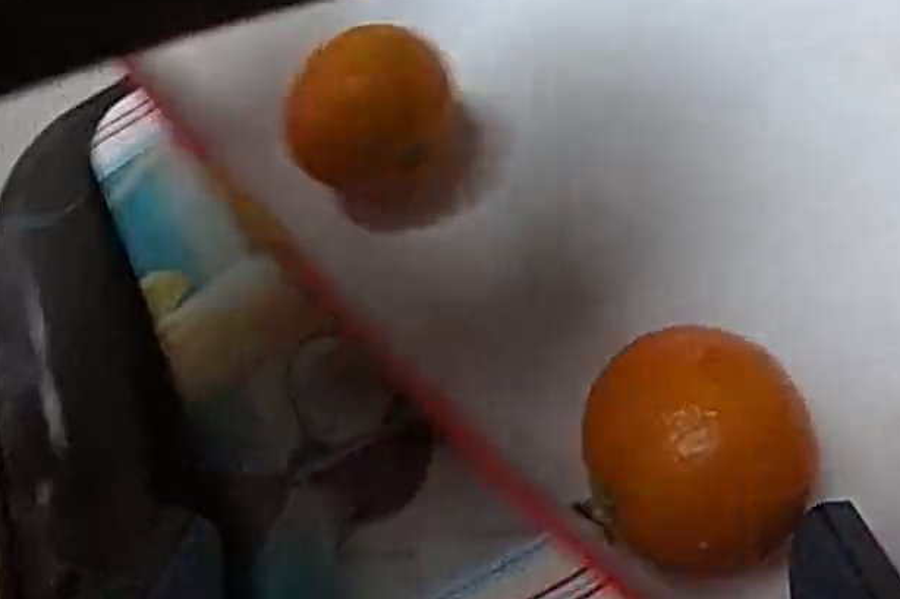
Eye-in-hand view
Judging by the image, how wide do you think the orange @ (701, 457) is (metres)? Return JSON.

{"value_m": 0.03}

I'm about to grab the small brown round fruit @ (367, 113). How wide is it (metres)? Return JSON.

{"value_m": 0.03}

How far apart are the small brown round fruit @ (367, 113) and the orange @ (701, 457) in real space, point to point (metres)? Return JSON.

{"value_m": 0.08}

